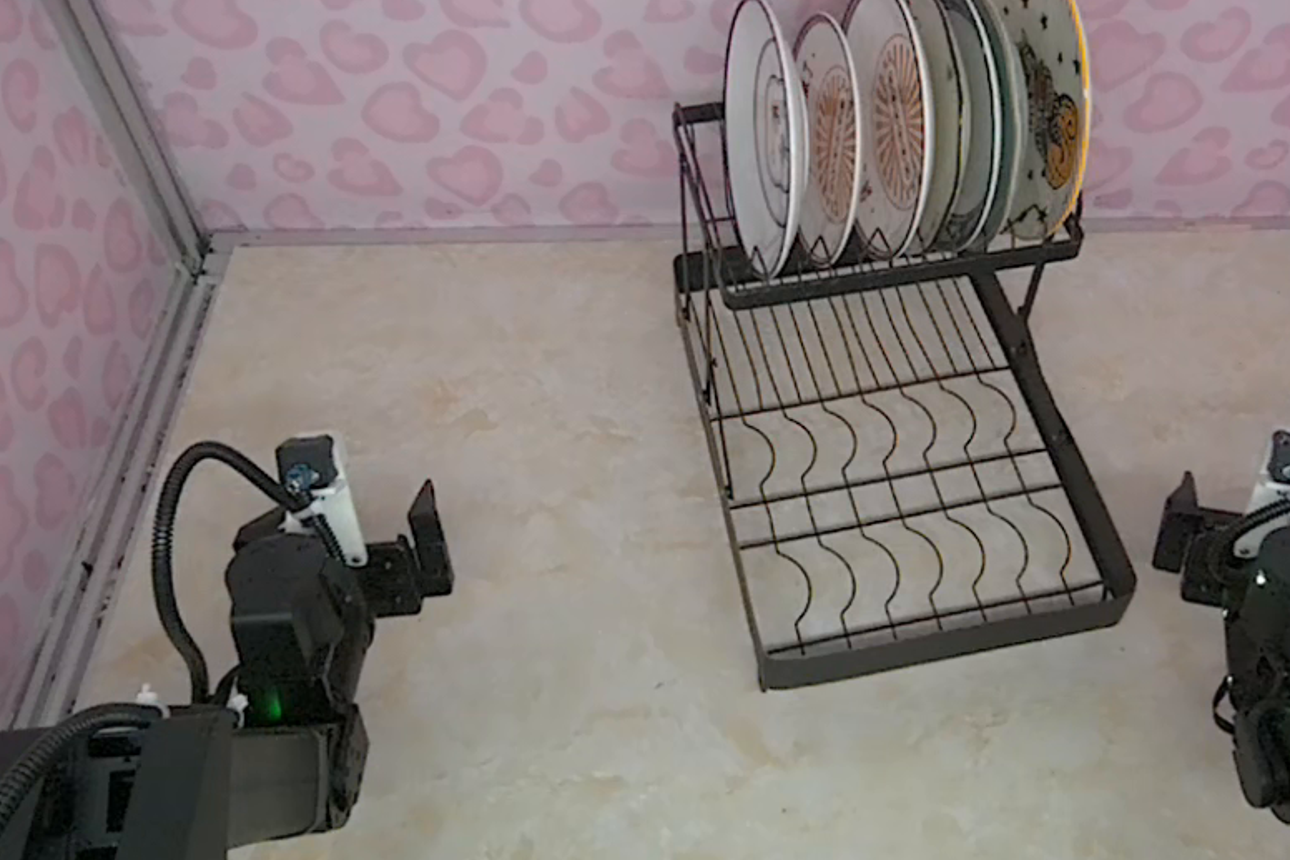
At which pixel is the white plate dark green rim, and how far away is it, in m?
(979, 200), 0.841 m
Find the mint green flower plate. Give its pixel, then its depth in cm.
(984, 202), 84.1 cm
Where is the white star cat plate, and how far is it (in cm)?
(1058, 128), 86.8 cm
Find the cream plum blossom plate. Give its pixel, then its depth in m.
(940, 210), 0.837 m
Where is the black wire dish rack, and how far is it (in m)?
(908, 473), 1.027 m
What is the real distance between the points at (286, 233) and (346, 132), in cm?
15.6
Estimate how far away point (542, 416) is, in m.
1.097
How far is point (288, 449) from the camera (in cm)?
79.0
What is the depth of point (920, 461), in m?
1.035
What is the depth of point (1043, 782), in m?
0.888
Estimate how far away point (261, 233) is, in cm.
126.7
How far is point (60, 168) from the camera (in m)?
1.060
